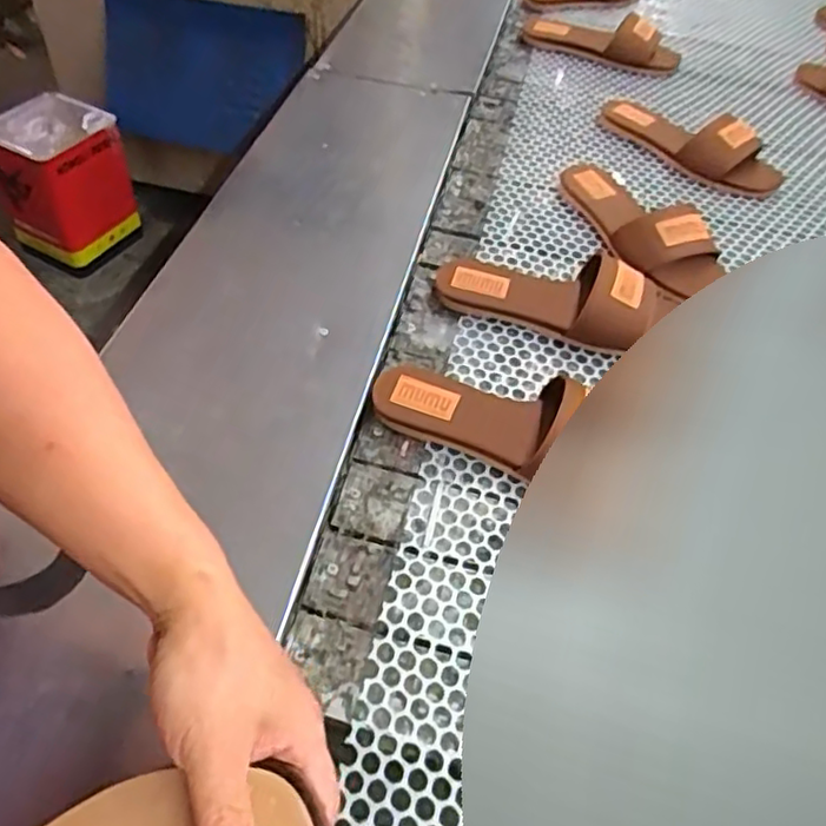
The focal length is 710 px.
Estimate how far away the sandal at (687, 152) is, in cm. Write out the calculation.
Edges: (604, 104), (782, 183)
Actual size ≈ 25.7 cm
Apparent size = sqrt((782 - 604)^2 + (183 - 104)^2) = 195 px
Depth = focal length * actual size / apparent size = 710 * 25.7 / 195 = 93.6 cm
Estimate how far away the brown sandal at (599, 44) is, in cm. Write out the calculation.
Edges: (525, 22), (680, 60)
Actual size ≈ 25.2 cm
Apparent size = sqrt((680 - 525)^2 + (60 - 22)^2) = 160 px
Depth = focal length * actual size / apparent size = 710 * 25.2 / 160 = 111.8 cm
